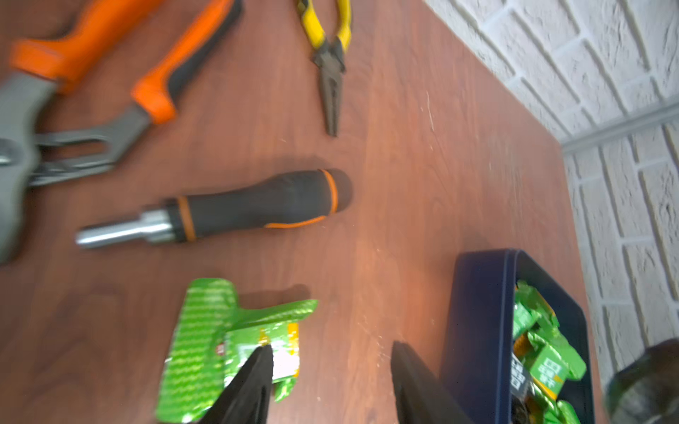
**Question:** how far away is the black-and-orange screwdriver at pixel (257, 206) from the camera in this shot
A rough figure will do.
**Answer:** 142 mm.

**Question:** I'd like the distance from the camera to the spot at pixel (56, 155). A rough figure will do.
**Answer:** 120 mm.

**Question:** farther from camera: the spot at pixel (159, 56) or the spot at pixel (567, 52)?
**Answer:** The spot at pixel (567, 52).

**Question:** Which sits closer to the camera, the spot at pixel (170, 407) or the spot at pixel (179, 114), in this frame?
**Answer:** The spot at pixel (170, 407).

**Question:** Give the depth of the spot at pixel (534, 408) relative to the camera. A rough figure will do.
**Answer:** 259 mm.

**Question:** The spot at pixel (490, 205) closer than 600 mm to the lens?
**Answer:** Yep.

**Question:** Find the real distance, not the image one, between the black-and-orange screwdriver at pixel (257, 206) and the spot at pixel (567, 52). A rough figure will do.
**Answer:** 622 mm.

